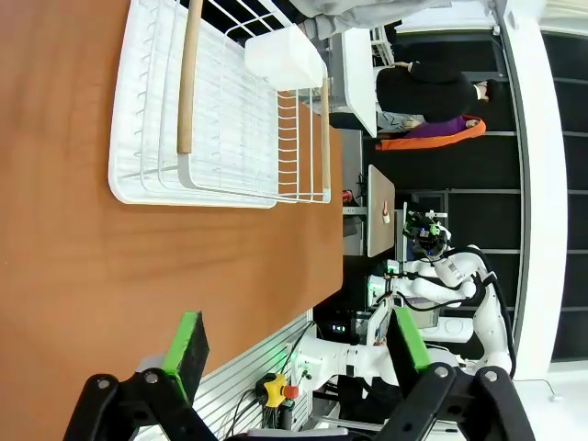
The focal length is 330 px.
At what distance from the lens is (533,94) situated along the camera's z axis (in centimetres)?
348.8

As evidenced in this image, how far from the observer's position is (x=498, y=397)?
90mm

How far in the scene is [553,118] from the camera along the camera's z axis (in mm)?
3363

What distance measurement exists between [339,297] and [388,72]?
1714mm

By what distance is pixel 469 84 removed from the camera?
1.962 m

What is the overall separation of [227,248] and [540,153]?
4.579 meters

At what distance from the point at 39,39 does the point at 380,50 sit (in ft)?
15.597

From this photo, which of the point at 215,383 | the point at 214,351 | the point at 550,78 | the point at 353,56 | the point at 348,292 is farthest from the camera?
the point at 550,78

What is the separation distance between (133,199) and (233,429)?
62.2 centimetres

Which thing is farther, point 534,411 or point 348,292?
point 534,411

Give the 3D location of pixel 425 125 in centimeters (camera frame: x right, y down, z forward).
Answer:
(136.4, -103.0, 312.8)

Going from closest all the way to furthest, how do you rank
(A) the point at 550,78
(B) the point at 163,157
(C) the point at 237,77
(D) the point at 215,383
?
(B) the point at 163,157 → (C) the point at 237,77 → (D) the point at 215,383 → (A) the point at 550,78

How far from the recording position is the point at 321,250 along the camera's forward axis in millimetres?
1025

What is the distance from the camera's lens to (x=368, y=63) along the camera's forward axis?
5.203 feet

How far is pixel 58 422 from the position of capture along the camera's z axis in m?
0.260

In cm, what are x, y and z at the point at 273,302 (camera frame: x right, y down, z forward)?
(-4.4, 17.4, 74.2)

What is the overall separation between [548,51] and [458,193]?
2.679m

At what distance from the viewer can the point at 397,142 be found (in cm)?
322.3

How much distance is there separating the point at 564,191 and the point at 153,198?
4755 mm

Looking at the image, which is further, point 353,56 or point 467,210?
point 467,210

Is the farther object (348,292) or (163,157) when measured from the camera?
(348,292)

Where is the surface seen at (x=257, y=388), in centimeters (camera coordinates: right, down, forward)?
(-9.4, 43.4, 81.8)

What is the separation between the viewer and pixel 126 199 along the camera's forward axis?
36.9 cm
